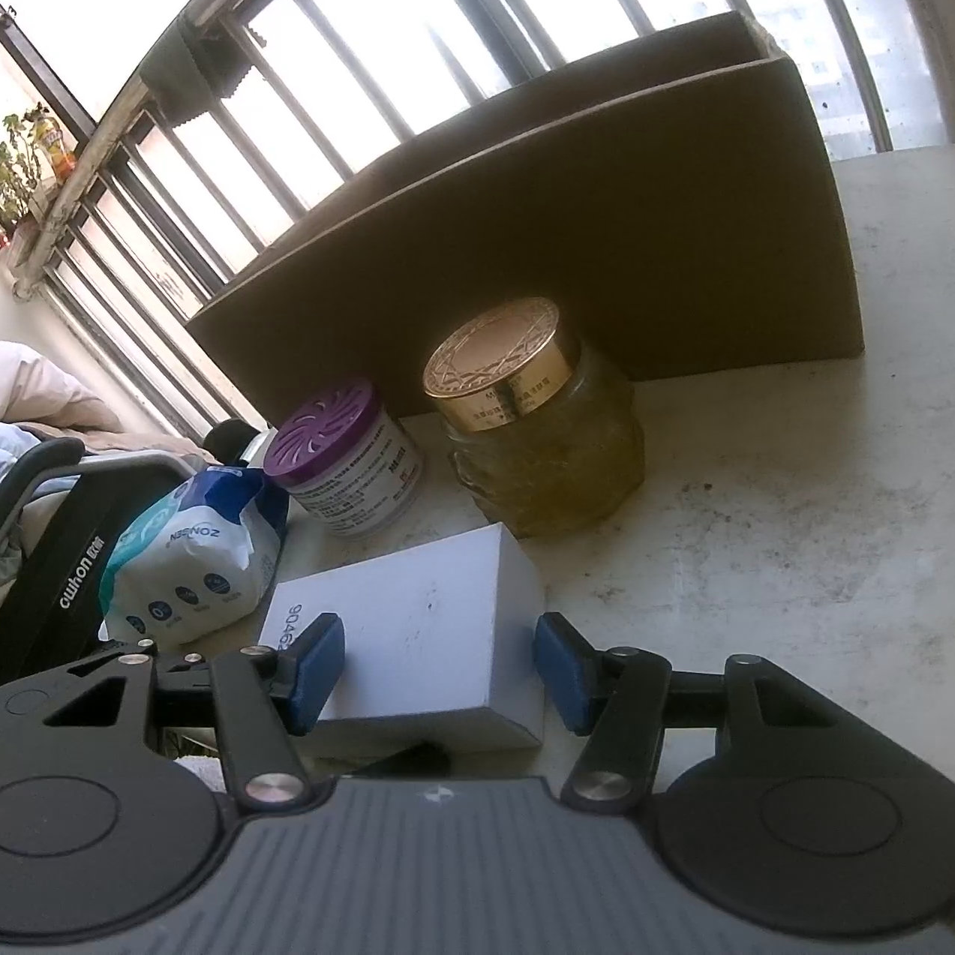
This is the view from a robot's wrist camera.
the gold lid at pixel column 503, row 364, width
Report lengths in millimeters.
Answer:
48 mm
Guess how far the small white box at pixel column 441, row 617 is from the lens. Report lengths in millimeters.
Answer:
133 mm
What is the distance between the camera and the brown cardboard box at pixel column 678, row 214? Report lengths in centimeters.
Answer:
16.4 cm
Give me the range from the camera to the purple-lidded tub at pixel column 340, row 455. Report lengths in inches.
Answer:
9.6 in
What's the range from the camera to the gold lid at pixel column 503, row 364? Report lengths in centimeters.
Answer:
16.9 cm
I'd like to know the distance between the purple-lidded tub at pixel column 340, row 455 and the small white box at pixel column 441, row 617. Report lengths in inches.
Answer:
5.1 in
